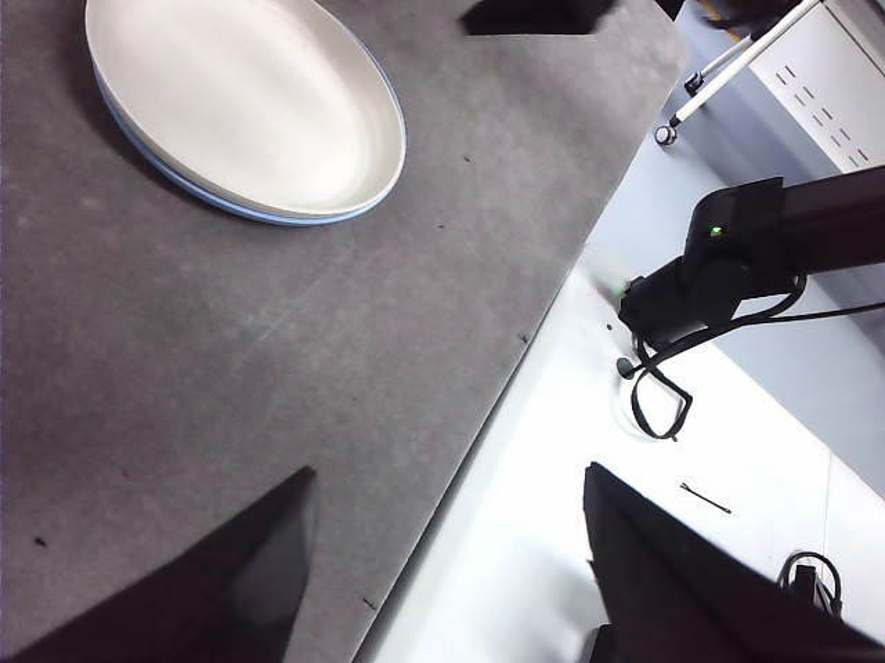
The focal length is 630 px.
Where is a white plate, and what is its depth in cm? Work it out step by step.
Pixel: (249, 104)
Endpoints: (111, 113), (401, 113)
Size in the image = 401 - 111 = 290 px
Real size ≈ 19.6 cm
Depth = focal length · real size / size in the image = 630 · 19.6 / 290 = 42.6 cm
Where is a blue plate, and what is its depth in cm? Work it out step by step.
Pixel: (297, 217)
Endpoints: (111, 113), (401, 113)
Size in the image = 401 - 111 = 290 px
Real size ≈ 19.6 cm
Depth = focal length · real size / size in the image = 630 · 19.6 / 290 = 42.6 cm
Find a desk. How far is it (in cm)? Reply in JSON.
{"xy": [209, 388], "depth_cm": 33.6}
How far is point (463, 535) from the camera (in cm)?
38.2
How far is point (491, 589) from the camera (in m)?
0.378
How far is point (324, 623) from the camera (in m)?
0.321
